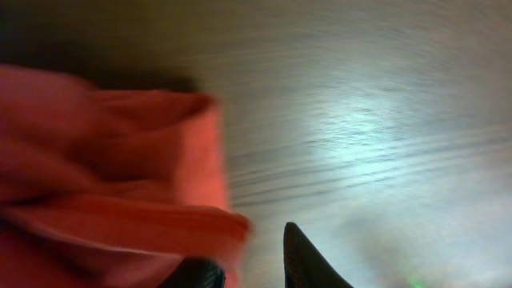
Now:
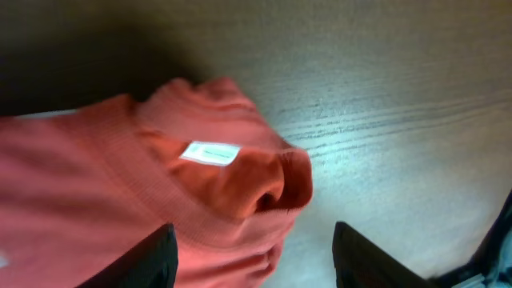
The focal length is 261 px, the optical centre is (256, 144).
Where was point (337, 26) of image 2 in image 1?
[430, 30]
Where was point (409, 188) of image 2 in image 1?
[478, 209]
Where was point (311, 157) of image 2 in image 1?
[374, 180]
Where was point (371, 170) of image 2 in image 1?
[439, 191]
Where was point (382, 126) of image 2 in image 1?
[461, 145]
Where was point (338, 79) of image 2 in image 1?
[419, 94]
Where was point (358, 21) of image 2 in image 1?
[458, 23]
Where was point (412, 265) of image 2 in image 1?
[464, 284]
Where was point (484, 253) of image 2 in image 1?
out of view
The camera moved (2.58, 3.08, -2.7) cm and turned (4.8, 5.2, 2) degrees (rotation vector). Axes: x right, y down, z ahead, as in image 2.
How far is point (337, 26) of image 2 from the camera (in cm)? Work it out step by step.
In image 1: (430, 30)
Lens distortion: small
Corrected for the turn = (430, 30) rotated by (-4.8, -5.2, -2) degrees = (390, 55)
Shift in x = 390 - 337 = 53 px
Pixels from centre = 390 - 256 = 134 px
Depth = (focal length * move right - pixels from centre * move ahead) / shift = (261 * 2.58 - 134 * (-2.7)) / 53 = (673.38 - (-361.8)) / 53 = 1035.18 / 53 = 19.5 cm
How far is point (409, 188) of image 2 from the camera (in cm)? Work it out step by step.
In image 1: (478, 209)
Lens distortion: small
Corrected for the turn = (478, 209) rotated by (-4.8, -5.2, -2) degrees = (447, 220)
Shift in x = 447 - 409 = 38 px
Pixels from centre = 447 - 256 = 191 px
Depth = (focal length * move right - pixels from centre * move ahead) / shift = (261 * 2.58 - 191 * (-2.7)) / 38 = (673.38 - (-515.7)) / 38 = 1189.08 / 38 = 31.3 cm
